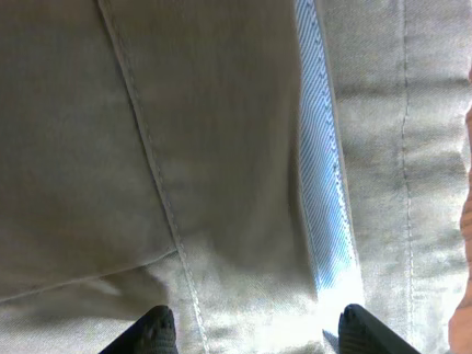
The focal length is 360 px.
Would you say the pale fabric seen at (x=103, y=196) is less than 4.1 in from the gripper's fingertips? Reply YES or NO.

YES

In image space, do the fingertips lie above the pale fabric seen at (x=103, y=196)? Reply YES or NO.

NO

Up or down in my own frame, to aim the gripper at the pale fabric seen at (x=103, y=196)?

up

